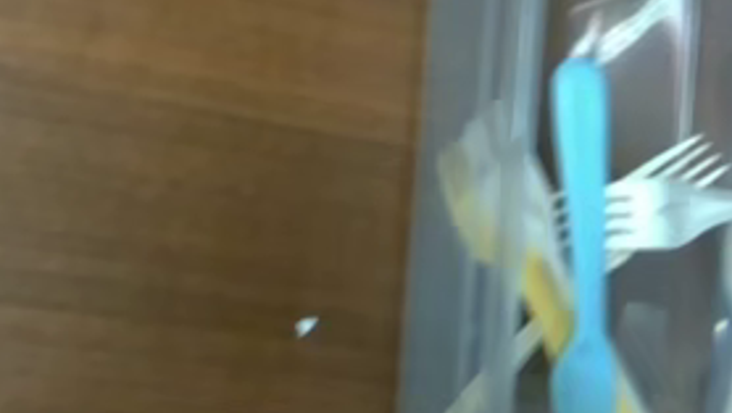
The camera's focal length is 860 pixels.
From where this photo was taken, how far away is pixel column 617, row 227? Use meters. I'd estimate 0.349 m.
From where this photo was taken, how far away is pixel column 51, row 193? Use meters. I'd estimate 0.288 m.
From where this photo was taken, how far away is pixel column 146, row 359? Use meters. I'd estimate 0.301 m.
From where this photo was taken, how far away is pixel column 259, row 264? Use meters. I'd estimate 0.311 m.
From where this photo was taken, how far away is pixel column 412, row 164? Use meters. I'd estimate 0.326 m.
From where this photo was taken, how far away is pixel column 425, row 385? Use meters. I'd estimate 0.331 m.
